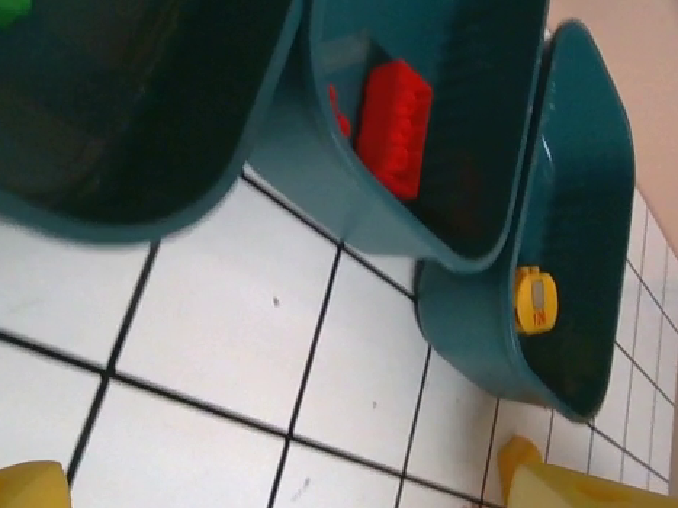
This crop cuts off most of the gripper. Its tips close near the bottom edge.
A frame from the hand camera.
In which lateral direction, left or right, does the small glossy red plastic brick at pixel (397, 96) sit relative to the gripper?
(A) right
(B) left
A
Along the direction of approach, how far does the small glossy red plastic brick at pixel (397, 96) lie ahead of the tips?
(A) 171 millimeters
(B) 243 millimeters
(C) 345 millimeters
(D) 121 millimeters
B
